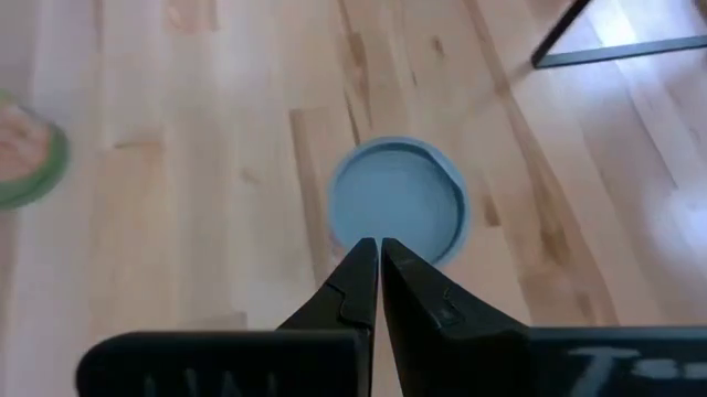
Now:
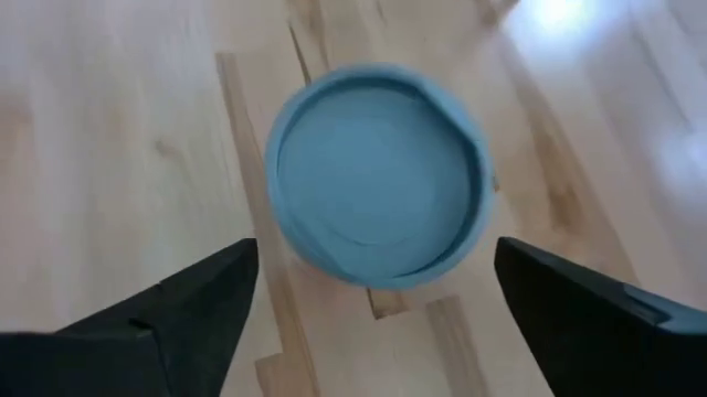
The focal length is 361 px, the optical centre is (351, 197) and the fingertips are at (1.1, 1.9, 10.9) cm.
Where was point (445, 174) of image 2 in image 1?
[442, 211]
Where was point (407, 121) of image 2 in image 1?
[419, 175]
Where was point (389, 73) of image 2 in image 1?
[409, 141]
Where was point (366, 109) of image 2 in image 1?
[392, 165]
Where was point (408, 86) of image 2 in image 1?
[421, 150]
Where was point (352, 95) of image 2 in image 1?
[384, 155]
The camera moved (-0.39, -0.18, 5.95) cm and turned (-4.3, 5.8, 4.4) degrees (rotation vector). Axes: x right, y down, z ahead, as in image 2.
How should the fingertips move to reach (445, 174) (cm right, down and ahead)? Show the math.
Same point in image 1: (442, 211)
Lens distortion: small
With the camera's turn undone = (442, 211) rotated by (4.3, -5.8, -4.4) degrees = (404, 178)
Parallax in x = 404 - 445 = -41 px
Pixels from centre = 404 - 351 = 53 px
Depth = (focal length * move right - pixels from centre * move ahead) / parallax = (361 * (-0.39) - 53 * 5.95) / (-41) = (-140.79 - 315.35) / (-41) = -456.14 / (-41) = 11.1 cm
Right of the camera = (x - centre x) * depth / focal length = (445 - 351) * 11.1 / 361 = 2.9 cm
Down from the camera = (y - centre y) * depth / focal length = (174 - 197) * 11.1 / 361 = -0.7 cm
From the fingertips = (right, down, depth) - fingertips = (2.9, -0.7, 11.1) - (1.1, 1.9, 10.9) = (1.8, -2.6, 0.2) cm
Between the fingers? no
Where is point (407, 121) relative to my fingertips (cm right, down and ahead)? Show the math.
Same point in image 1: (419, 175)
Lens distortion: small
With the camera's turn undone = (419, 175) rotated by (4.3, -5.8, -4.4) degrees = (379, 144)
Parallax in x = 379 - 407 = -28 px
Pixels from centre = 379 - 351 = 28 px
Depth = (focal length * move right - pixels from centre * move ahead) / parallax = (361 * (-0.39) - 28 * 5.95) / (-28) = (-140.79 - 166.6) / (-28) = -307.39 / (-28) = 11.0 cm
Right of the camera = (x - centre x) * depth / focal length = (407 - 351) * 11.0 / 361 = 1.7 cm
Down from the camera = (y - centre y) * depth / focal length = (121 - 197) * 11.0 / 361 = -2.3 cm
From the fingertips = (right, down, depth) - fingertips = (1.7, -2.3, 11.0) - (1.1, 1.9, 10.9) = (0.6, -4.2, 0.1) cm
Between the fingers? no
